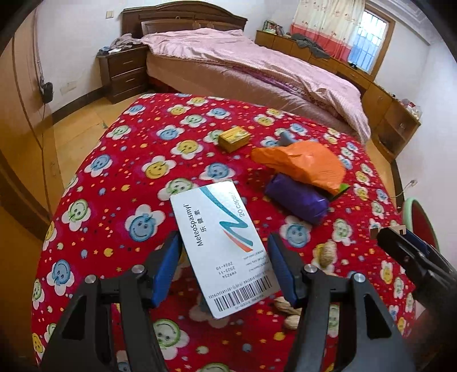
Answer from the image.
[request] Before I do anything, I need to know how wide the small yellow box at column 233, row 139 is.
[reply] 3.1 cm
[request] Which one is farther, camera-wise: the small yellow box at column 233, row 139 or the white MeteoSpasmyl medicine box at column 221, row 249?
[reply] the small yellow box
